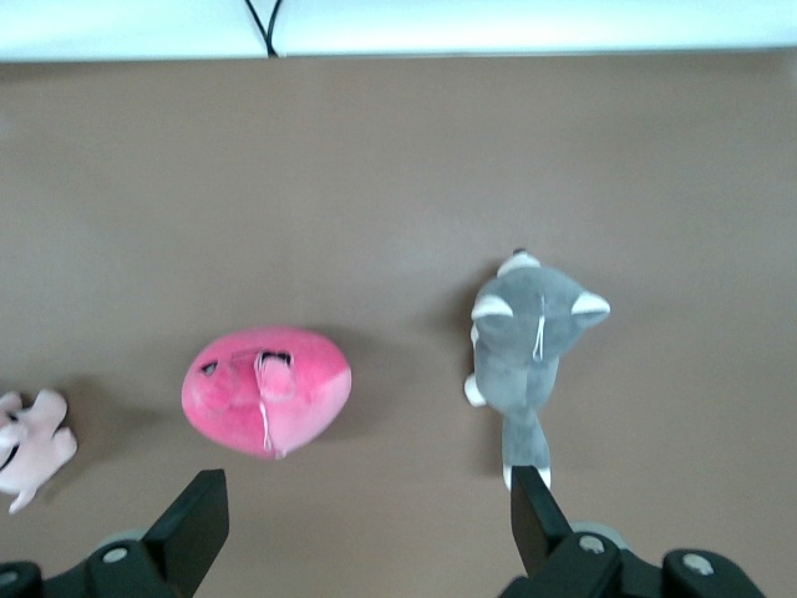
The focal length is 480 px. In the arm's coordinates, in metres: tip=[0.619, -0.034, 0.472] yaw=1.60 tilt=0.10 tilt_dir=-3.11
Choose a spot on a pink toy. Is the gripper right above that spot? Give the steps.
Pink toy: pixel (264, 389)
Going straight down, the gripper lands at: (390, 341)
Gap right in the picture ≈ -0.116 m
Gap up in the picture ≈ -0.025 m
Picture right, in the arm's axes = (cos(yaw), sin(yaw)) = (cos(1.60), sin(1.60)) = (-0.029, 1.000)
Picture up, in the arm's axes = (-sin(yaw), cos(yaw)) = (-1.000, -0.029)
Move = gap right * picture right + gap up * picture up = -0.116 * (-0.029, 1.000) + (-0.025) * (-1.000, -0.029) = (0.028, -0.115) m
New position = tip + move = (0.619, -0.034) + (0.028, -0.115) = (0.647, -0.149) m
Distance to move = sqrt(0.028^2 + (-0.115)^2) = 0.118 m
Lined up (within 0.02 m)? 0.118 >= 0.02, so no
